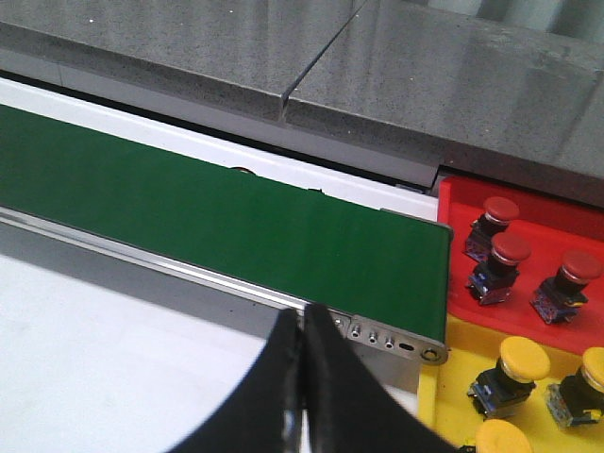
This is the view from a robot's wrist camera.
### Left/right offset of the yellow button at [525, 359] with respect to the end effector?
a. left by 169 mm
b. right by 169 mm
b

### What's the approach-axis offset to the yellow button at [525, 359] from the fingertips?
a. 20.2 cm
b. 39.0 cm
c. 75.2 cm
a

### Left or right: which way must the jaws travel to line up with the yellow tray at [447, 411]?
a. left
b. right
b

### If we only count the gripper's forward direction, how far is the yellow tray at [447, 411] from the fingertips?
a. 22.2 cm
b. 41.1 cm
a

